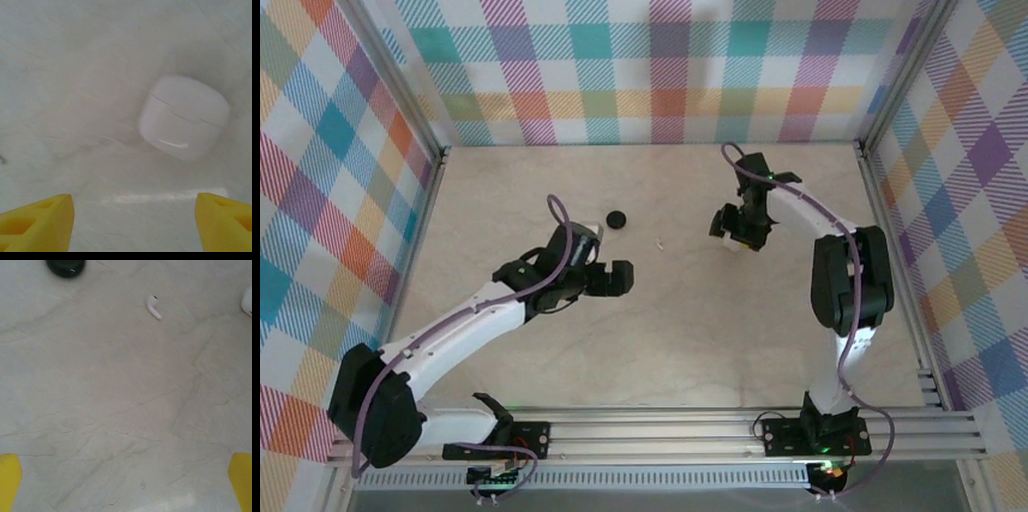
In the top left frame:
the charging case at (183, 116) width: 0.05 metres
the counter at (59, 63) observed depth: 0.15 metres
